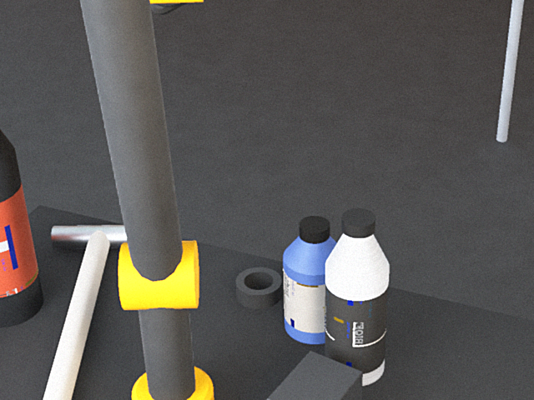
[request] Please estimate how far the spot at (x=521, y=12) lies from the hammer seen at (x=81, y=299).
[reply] Around 178.8 cm, point to point.
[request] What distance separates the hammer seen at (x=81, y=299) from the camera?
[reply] 101.9 cm or so.
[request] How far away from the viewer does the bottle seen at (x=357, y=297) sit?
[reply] Looks like 87.7 cm.
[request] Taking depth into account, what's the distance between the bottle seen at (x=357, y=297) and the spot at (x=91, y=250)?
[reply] Estimated: 35.4 cm.
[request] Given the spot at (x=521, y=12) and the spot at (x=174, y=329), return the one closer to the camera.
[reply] The spot at (x=174, y=329), I think.
